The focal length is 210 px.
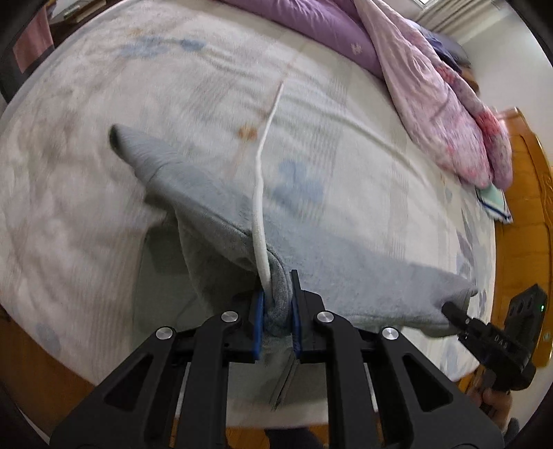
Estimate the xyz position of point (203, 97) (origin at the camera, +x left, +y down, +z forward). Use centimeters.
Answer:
(10.5, -17.8, 25.1)

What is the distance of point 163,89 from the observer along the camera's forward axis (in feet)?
0.748

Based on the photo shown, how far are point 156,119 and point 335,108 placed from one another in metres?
0.311

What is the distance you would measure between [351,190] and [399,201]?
0.140m

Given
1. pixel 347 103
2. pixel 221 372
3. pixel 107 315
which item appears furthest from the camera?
pixel 347 103

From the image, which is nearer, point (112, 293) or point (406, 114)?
point (112, 293)

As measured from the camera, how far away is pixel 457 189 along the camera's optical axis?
55.8 cm

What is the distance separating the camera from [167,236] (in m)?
0.208

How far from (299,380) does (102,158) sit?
0.384m

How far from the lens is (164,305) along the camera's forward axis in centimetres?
19.2

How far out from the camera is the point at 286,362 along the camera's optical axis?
22.8 cm

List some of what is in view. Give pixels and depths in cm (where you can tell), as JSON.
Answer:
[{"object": "bed", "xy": [207, 86], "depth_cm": 25.7}, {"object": "large grey fleece garment", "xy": [345, 276]}, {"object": "white cord", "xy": [258, 196]}]

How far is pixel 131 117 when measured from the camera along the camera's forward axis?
20.4cm

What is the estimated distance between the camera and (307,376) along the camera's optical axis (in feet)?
0.776

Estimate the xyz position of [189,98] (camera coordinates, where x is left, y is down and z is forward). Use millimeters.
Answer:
(123, -173, 242)

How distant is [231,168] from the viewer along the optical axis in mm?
246

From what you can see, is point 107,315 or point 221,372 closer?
point 221,372

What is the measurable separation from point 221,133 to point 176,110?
0.075m
